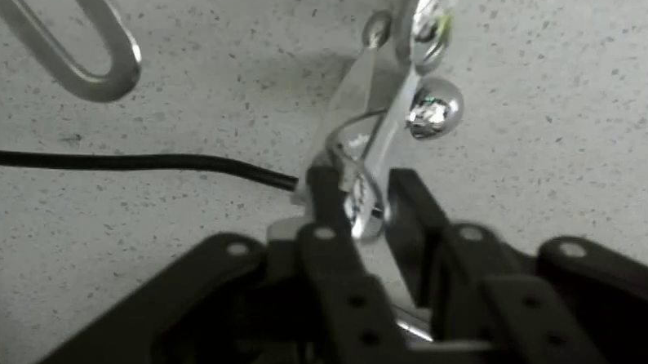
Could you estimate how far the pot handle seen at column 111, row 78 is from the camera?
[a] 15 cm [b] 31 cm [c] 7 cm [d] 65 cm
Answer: [a] 15 cm
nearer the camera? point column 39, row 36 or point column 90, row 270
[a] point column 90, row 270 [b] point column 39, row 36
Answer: [b] point column 39, row 36
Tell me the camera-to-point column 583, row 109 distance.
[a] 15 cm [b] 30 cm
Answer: [b] 30 cm
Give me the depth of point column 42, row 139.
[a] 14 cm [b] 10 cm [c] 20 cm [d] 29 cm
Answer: [d] 29 cm
